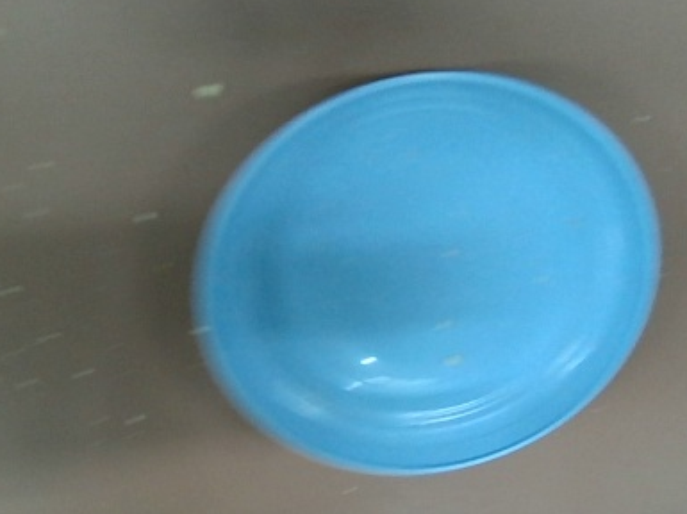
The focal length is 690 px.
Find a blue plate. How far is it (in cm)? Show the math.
Pixel: (427, 266)
Endpoints: (198, 315), (657, 229)
Apparent span = √((657 - 198)² + (315 - 229)²) = 467 px
True span ≈ 20.2 cm
Distance from the camera = focal length × true span / apparent span = 690 × 20.2 / 467 = 29.8 cm
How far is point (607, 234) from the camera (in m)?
0.308
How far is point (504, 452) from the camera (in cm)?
36.1
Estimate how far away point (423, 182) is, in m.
0.294
